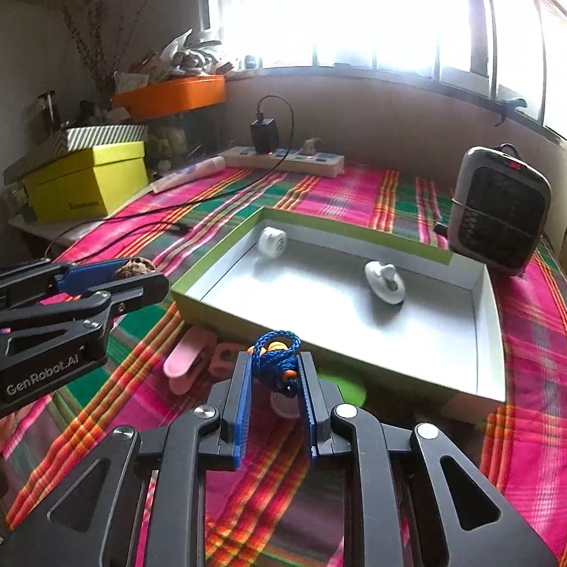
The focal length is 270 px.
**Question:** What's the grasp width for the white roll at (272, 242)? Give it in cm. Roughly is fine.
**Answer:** About 3 centimeters

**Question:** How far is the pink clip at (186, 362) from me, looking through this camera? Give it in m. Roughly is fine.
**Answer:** About 0.16 meters

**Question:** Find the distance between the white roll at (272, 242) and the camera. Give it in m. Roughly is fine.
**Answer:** About 0.25 meters

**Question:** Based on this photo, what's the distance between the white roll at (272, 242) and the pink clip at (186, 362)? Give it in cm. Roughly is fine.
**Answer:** About 14 centimeters

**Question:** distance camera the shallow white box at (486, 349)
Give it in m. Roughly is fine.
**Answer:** About 0.15 meters

